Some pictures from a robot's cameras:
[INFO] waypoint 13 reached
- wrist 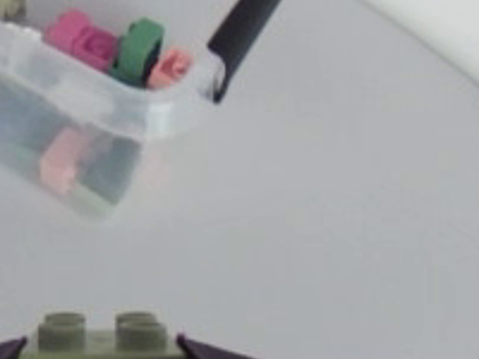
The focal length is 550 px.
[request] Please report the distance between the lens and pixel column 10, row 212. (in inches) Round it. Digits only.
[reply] 13
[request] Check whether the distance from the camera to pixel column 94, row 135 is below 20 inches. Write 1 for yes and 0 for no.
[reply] 1
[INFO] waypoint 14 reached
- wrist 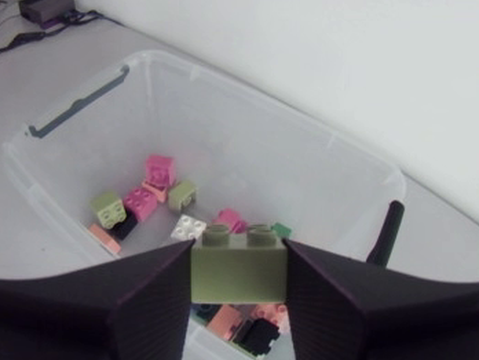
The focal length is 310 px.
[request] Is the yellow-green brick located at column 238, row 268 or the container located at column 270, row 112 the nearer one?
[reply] yellow-green brick
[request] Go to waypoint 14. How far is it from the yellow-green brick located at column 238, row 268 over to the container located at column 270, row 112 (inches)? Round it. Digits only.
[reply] 7
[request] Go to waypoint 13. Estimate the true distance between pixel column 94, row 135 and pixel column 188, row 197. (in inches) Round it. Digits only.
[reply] 6
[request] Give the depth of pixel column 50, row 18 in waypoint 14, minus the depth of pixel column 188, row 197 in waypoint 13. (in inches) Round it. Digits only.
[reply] 12
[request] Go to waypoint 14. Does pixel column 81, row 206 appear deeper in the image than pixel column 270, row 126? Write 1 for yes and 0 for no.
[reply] 1
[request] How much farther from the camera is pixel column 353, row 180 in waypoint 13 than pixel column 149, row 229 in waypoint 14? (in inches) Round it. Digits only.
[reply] 3
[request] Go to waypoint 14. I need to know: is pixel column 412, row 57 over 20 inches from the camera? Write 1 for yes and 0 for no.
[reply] 0
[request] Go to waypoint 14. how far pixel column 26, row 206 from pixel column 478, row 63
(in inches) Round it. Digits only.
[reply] 25
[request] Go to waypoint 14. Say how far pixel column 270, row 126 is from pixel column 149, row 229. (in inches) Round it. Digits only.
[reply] 8
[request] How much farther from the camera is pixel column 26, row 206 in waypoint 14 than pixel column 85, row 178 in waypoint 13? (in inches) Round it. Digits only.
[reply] 2
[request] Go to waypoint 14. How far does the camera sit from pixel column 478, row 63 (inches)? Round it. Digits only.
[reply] 12
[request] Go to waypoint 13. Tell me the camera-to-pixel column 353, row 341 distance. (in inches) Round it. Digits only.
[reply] 15
